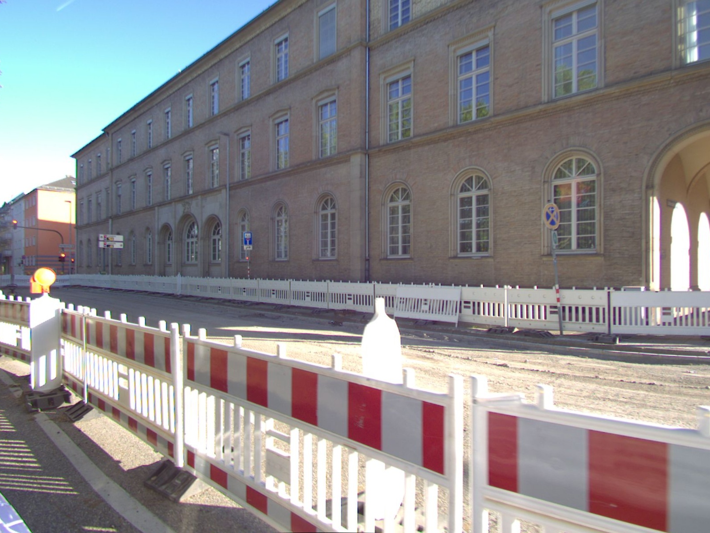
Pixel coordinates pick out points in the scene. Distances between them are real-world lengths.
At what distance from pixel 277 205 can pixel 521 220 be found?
1176 cm

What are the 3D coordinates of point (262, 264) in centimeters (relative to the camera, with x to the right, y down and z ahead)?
(-466, -7, 2192)

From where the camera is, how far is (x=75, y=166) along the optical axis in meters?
46.7

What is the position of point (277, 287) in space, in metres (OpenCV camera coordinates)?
(-3.12, 0.83, 17.59)

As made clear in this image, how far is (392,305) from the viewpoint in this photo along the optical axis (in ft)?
44.7

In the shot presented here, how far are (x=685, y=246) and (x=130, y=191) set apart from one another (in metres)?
35.6

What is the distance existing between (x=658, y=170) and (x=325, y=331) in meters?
9.19

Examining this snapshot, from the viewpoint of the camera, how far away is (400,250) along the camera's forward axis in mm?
16716

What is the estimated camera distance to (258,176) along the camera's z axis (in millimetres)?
22179

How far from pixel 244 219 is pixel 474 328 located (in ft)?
50.9

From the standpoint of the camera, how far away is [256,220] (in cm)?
2227

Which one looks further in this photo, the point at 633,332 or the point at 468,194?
the point at 468,194

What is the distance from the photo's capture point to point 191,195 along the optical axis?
90.4ft

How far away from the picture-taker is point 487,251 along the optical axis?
47.6 feet

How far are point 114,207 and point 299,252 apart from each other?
25583 mm

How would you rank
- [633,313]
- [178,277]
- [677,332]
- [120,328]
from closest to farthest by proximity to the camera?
[677,332] → [633,313] → [120,328] → [178,277]

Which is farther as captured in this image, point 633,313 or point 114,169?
point 114,169

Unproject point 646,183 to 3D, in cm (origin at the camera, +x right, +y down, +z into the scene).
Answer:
(712, -197, 1129)

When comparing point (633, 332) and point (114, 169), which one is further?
point (114, 169)

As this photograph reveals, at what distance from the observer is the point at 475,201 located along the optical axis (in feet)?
48.0

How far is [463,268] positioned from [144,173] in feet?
90.0

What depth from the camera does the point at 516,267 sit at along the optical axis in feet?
44.2

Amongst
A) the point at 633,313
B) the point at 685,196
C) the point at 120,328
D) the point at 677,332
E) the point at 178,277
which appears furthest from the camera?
the point at 178,277
